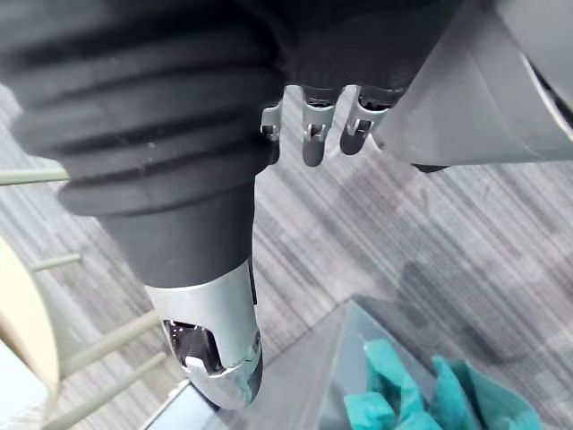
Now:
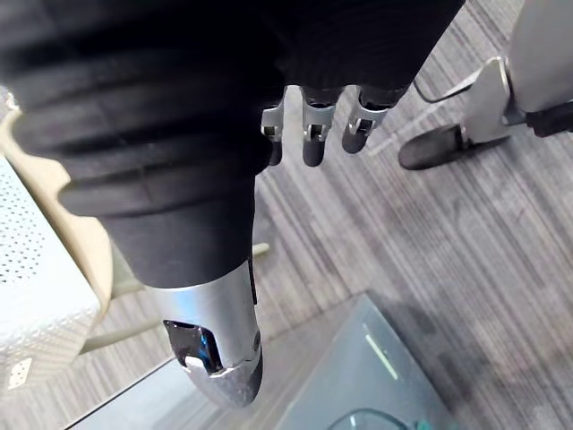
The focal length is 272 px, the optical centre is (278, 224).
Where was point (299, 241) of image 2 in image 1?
[272, 258]
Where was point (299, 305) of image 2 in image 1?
[285, 326]
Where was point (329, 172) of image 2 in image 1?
[290, 181]
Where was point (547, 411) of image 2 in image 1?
[547, 377]
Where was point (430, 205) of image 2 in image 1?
[398, 197]
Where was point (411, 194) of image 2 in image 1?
[378, 190]
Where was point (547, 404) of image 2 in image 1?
[546, 370]
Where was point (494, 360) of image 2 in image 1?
[489, 339]
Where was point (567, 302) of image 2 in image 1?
[545, 268]
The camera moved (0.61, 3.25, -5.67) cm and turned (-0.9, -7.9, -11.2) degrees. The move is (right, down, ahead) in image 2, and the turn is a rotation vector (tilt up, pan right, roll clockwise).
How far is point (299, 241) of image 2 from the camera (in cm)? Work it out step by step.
Same point in image 1: (272, 258)
Lens distortion: small
With the camera's turn undone = (272, 258) rotated by (0.9, 7.9, 11.2) degrees = (303, 256)
Disparity in y = 256 - 241 = 15 px
Pixels from centre = 256 - 224 = 32 px
Depth = (focal length × move down - pixels from centre × move ahead) / disparity = (272 × 3.25 - 32 × (-5.67)) / 15 = (884 - (-181.44)) / 15 = 1065.44 / 15 = 71.0 cm
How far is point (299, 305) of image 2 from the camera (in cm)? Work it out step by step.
Same point in image 1: (285, 326)
Lens distortion: small
With the camera's turn undone = (285, 326) rotated by (0.9, 7.9, 11.2) degrees = (303, 325)
Disparity in y = 325 - 305 = 20 px
Pixels from centre = 325 - 224 = 101 px
Depth = (focal length × move down - pixels from centre × move ahead) / disparity = (272 × 3.25 - 101 × (-5.67)) / 20 = (884 - (-572.67)) / 20 = 1456.67 / 20 = 72.8 cm
